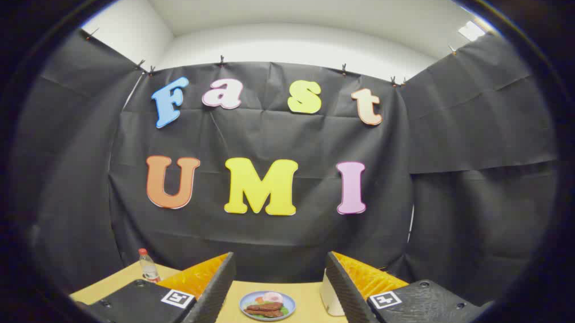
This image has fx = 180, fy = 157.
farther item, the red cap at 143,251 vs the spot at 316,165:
The spot at 316,165
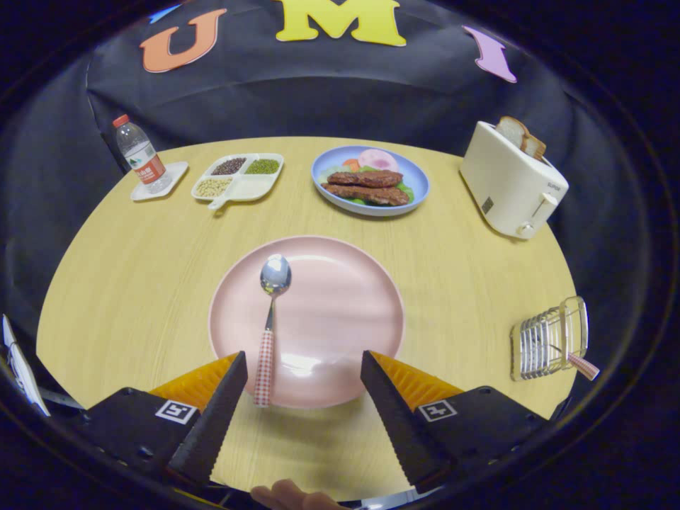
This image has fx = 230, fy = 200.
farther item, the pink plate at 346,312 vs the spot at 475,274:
The spot at 475,274
